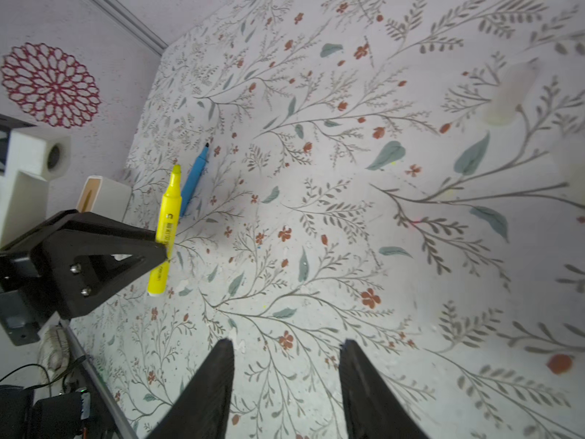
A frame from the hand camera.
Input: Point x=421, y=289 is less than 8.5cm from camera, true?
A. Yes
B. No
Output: B.
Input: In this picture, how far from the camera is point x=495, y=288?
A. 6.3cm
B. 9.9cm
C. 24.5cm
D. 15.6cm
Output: D.
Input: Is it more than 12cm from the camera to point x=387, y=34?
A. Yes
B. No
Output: A.
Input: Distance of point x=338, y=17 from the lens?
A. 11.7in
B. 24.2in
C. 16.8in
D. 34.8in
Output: A.
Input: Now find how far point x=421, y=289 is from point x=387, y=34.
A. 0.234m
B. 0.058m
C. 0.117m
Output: A.
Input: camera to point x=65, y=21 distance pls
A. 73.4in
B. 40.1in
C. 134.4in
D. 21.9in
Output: D.
